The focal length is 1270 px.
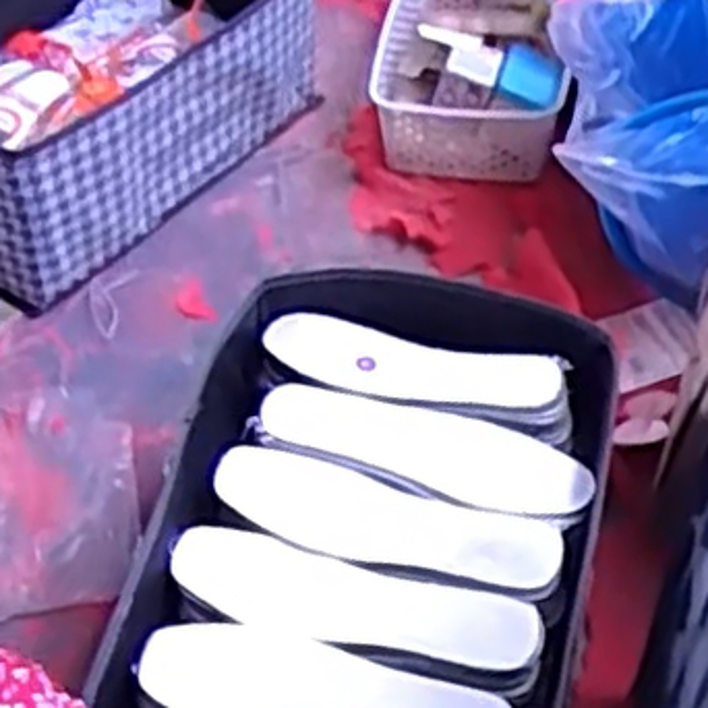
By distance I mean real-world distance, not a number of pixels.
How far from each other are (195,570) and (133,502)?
0.773 ft

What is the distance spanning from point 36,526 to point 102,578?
78 millimetres

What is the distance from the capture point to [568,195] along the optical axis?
129.0 cm

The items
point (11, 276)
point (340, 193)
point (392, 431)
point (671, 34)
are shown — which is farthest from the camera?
point (340, 193)

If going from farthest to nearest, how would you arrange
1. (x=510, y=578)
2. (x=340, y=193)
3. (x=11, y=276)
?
(x=340, y=193), (x=11, y=276), (x=510, y=578)

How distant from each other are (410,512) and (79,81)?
28.34 inches

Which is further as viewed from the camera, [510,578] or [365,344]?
[365,344]

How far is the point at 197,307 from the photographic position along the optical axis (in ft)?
3.97

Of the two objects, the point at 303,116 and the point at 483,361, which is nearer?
the point at 483,361

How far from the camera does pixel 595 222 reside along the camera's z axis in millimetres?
1234

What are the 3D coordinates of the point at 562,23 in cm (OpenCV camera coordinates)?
(17.5, -27.9, 109.1)

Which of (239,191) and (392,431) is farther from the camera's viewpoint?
(239,191)

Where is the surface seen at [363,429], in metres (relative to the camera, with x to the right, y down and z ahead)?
(0.007, 0.055, 0.920)

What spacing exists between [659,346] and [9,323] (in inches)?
23.98

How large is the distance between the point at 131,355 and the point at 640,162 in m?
0.48

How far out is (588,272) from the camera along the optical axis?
123.0 centimetres

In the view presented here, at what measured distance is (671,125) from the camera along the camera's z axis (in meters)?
1.06

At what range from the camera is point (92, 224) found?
3.908ft

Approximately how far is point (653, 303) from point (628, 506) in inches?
10.70

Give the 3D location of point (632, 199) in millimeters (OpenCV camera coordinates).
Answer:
(236, -131, 1094)

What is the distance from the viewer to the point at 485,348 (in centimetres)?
96.5

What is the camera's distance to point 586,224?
123.4cm

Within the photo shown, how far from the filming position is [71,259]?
1.19 m
